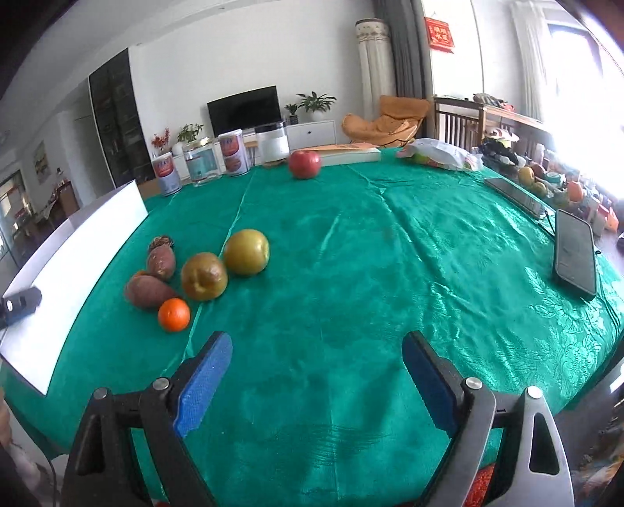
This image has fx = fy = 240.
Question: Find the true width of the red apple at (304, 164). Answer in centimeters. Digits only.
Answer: 6.4

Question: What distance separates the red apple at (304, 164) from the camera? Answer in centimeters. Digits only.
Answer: 43.7

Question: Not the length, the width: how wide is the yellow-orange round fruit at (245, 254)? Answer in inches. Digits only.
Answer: 1.9

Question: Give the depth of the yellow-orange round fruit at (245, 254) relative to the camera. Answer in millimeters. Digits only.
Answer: 227

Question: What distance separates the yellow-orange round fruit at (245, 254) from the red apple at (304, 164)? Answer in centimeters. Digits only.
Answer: 28.6

